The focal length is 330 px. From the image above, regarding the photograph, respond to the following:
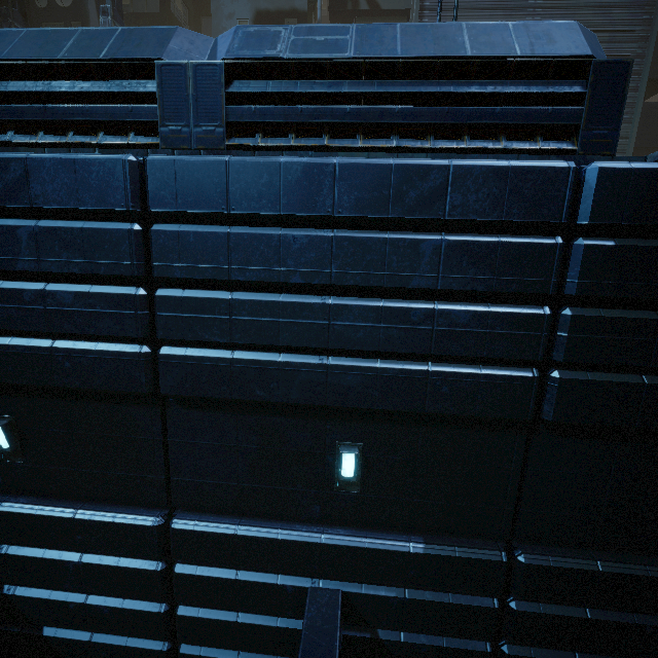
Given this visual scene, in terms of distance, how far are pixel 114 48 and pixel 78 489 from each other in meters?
7.43

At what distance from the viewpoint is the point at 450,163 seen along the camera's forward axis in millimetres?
4312

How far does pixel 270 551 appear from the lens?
5.73 metres

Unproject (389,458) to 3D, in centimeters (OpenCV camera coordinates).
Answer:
(99, 213, 544)

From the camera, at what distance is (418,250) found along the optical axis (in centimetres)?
455

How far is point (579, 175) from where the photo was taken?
14.5ft

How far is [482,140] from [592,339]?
3.20 metres

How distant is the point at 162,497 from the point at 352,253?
5.45 meters

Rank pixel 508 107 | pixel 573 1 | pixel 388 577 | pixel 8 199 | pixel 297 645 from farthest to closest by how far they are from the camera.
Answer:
pixel 573 1
pixel 297 645
pixel 388 577
pixel 8 199
pixel 508 107

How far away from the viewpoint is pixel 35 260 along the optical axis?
5.04 metres

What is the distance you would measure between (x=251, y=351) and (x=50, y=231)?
3.46 meters

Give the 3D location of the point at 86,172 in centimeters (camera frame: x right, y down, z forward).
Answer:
(-347, -225, 471)

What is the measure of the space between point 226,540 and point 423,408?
4.15m

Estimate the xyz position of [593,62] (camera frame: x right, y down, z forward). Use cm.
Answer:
(348, -351, 432)

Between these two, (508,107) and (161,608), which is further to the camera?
(161,608)

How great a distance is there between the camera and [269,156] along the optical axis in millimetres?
4547

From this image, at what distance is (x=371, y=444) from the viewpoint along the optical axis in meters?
5.41

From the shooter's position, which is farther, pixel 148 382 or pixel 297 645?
pixel 297 645

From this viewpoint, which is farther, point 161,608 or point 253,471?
point 161,608

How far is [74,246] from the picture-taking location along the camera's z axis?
495 cm

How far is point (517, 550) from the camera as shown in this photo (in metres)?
5.54

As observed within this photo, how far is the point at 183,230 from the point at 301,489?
181 inches

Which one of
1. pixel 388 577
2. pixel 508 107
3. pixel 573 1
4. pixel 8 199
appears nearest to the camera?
pixel 508 107
